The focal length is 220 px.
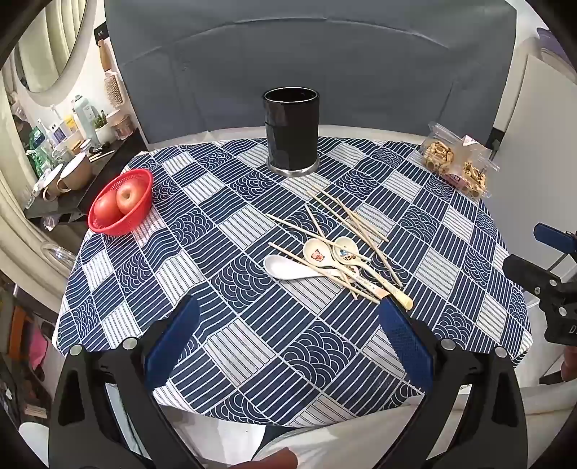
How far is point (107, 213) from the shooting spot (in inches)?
13.34

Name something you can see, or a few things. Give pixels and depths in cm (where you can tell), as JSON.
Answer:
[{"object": "red basket", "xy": [121, 206], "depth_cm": 33.9}, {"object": "cluttered shelf", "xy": [72, 144]}, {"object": "black cylindrical holder", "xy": [291, 130], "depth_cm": 36.5}, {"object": "blue patterned tablecloth", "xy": [252, 224], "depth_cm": 37.4}]

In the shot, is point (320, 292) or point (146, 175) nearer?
point (320, 292)

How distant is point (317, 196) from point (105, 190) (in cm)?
48.2

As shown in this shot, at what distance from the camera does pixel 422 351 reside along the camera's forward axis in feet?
0.21

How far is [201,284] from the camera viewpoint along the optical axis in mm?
308

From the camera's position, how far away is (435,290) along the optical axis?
0.943 ft

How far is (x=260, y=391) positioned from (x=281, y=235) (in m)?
0.23

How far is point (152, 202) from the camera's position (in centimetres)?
41.3

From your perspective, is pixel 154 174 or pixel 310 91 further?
pixel 154 174

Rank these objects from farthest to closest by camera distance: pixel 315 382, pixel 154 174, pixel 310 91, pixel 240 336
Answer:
1. pixel 154 174
2. pixel 310 91
3. pixel 240 336
4. pixel 315 382

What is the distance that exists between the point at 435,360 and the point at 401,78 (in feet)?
2.02

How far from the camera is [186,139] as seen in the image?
23.47 inches

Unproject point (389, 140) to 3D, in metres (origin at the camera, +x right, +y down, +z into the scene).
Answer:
(0.283, -0.266, 0.536)

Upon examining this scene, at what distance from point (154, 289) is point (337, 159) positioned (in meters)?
0.45

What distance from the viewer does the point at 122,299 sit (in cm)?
29.0

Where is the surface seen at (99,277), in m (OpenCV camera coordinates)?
(-0.368, 0.084, 0.310)

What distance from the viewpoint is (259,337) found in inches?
10.46
